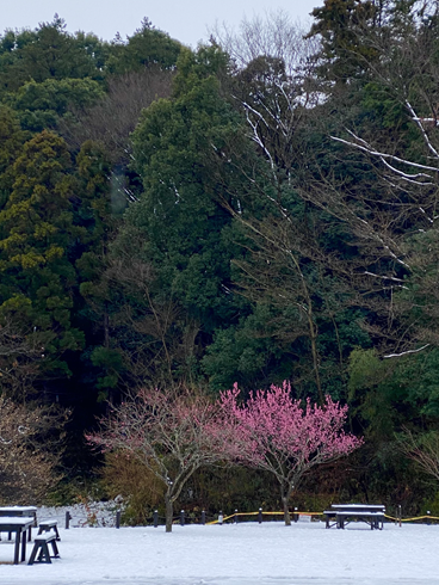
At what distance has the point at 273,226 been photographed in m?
37.5

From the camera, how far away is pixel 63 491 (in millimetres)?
38865

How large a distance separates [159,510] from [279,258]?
36.2 feet

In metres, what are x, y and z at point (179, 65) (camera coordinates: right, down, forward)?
(-1.75, -9.94, 41.49)

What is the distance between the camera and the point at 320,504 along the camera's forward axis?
3240cm

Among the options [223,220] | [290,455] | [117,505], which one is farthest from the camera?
[223,220]

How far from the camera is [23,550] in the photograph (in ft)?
55.4

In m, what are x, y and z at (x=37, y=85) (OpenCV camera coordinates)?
(-9.60, -10.92, 50.16)

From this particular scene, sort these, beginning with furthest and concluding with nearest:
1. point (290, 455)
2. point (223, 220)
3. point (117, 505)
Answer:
point (223, 220), point (117, 505), point (290, 455)

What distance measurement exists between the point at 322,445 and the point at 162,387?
797 centimetres

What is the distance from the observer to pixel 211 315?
39.1 meters

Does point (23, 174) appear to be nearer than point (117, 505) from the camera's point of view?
No

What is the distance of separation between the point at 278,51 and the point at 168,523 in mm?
27279

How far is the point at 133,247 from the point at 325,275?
826 cm

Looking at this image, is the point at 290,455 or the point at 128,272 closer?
the point at 290,455

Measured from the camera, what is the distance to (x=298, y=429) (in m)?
27.9

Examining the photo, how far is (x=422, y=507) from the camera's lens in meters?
31.0

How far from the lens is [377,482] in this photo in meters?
33.4

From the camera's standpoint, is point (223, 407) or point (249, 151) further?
point (249, 151)

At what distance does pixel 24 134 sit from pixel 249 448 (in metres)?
21.9

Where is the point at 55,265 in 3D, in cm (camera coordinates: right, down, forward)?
(-715, -117, 4141)

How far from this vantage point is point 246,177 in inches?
1535

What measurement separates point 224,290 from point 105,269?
5.96 metres
